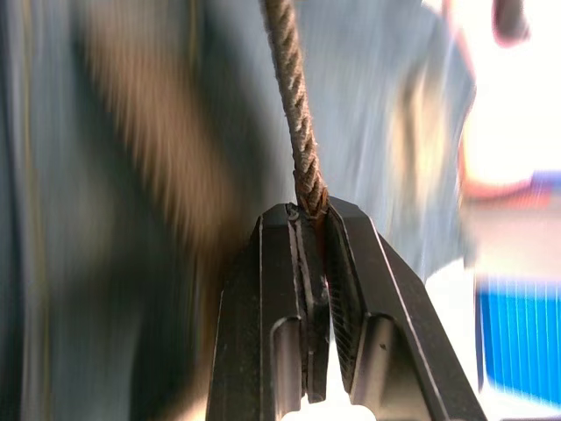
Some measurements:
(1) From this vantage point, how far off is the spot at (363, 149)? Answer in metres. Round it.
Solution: 0.21 m
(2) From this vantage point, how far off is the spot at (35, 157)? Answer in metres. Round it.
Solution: 0.08 m
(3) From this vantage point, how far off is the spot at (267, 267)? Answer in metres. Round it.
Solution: 0.06 m
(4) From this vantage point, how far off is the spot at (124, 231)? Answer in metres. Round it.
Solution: 0.09 m
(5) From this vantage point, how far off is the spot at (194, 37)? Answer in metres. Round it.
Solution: 0.11 m
